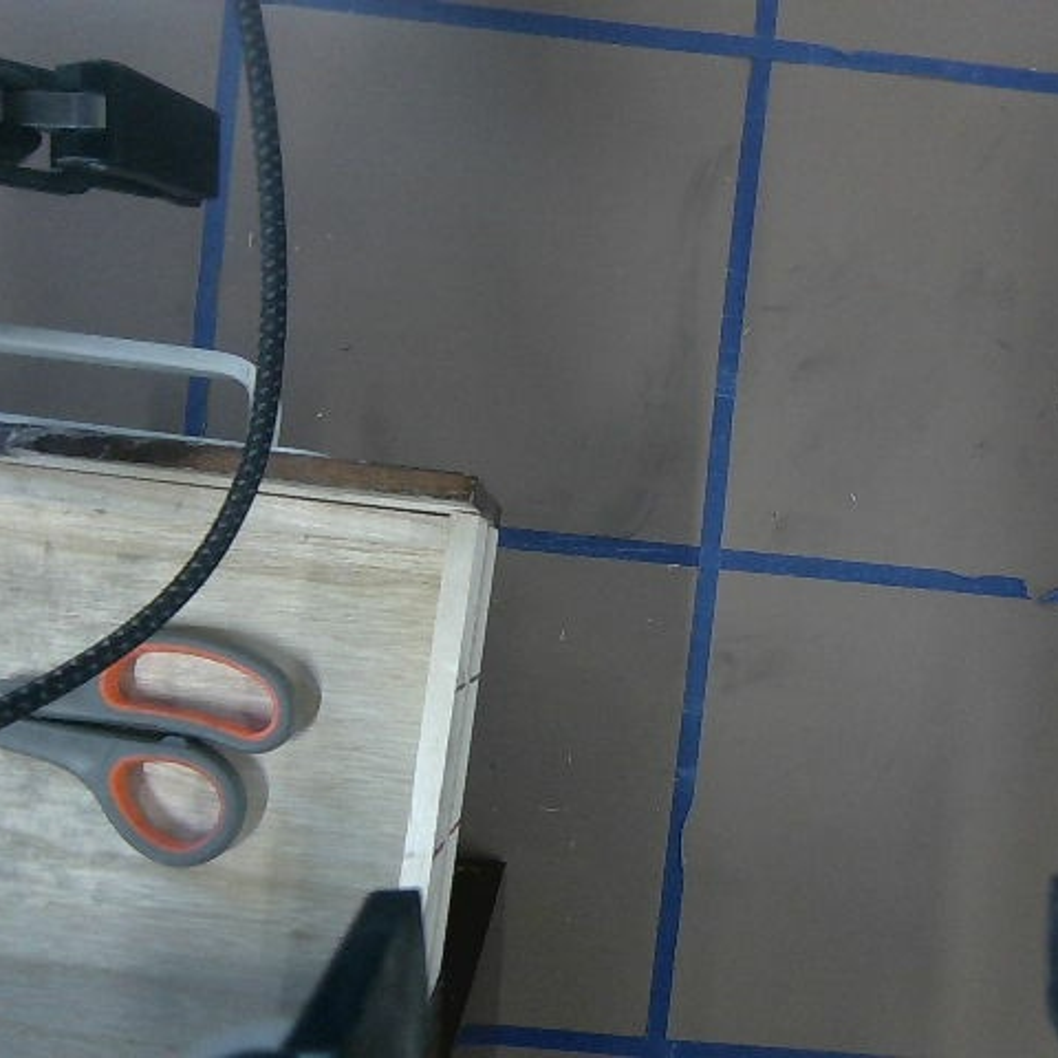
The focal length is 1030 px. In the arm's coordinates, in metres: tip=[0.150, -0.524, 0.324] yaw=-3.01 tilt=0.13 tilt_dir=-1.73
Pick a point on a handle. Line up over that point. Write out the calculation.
Handle: pixel (111, 699)
Going straight down, the gripper lands at: (654, 663)
Gap right in the image ≈ -0.195 m
Gap up in the image ≈ 0.007 m, ignoring height (the point only appears below the landing spot because of the viewpoint)
Image right, in the arm's axes = (cos(yaw), sin(yaw)) = (cos(-3.01), sin(-3.01)) = (-0.991, -0.131)
Image up, in the arm's axes = (-sin(yaw), cos(yaw)) = (0.131, -0.991)
Move = gap right × image right + gap up × image up = -0.195 × (-0.991, -0.131) + 0.007 × (0.131, -0.991) = (0.194, 0.019) m
Target = tip + move = (0.150, -0.524) + (0.194, 0.019) = (0.344, -0.505) m
Length of the move = √(0.194² + 0.019²) = 0.195 m
Lined up already (within 0.02 m)? 0.195 ≥ 0.02, so no
